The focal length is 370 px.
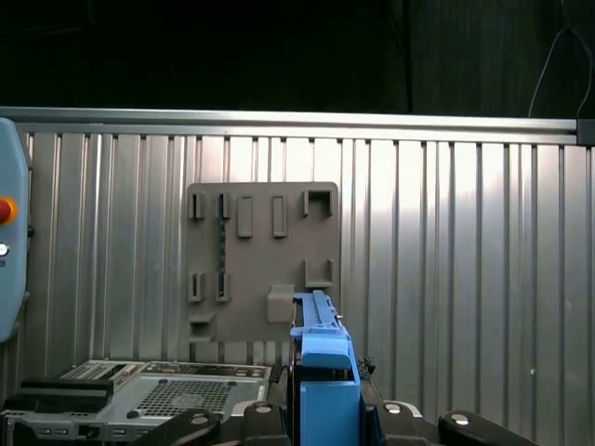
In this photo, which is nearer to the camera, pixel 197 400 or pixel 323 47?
pixel 197 400

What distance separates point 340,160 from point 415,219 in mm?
134

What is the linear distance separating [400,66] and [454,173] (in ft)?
3.222

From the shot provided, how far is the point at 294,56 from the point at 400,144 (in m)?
0.978

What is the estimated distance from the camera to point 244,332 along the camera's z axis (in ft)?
1.644

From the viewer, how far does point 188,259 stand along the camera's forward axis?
502 mm

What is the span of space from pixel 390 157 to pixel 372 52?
997mm

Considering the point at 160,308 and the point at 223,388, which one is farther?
the point at 160,308

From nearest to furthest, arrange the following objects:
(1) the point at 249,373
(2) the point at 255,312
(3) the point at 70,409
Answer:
(3) the point at 70,409 < (1) the point at 249,373 < (2) the point at 255,312

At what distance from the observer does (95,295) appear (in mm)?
509

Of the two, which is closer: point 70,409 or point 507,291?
point 70,409

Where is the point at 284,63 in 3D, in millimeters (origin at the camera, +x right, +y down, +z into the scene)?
(-46, -597, 1338)

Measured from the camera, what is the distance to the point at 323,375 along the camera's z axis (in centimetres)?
13.2

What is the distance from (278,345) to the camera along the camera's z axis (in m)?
0.505

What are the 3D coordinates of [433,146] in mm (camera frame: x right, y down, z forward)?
(193, -115, 520)

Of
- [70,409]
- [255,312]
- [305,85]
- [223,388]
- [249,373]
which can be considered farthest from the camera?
[305,85]

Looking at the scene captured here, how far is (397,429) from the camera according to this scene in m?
0.098

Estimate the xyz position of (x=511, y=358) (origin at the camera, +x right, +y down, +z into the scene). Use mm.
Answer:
(300, 183, 509)

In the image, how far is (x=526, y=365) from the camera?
1.670 feet

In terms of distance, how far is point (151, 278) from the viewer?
51.0cm

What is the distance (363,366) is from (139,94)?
1.436 meters

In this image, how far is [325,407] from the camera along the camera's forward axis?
0.124 m

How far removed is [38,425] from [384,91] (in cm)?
133.0
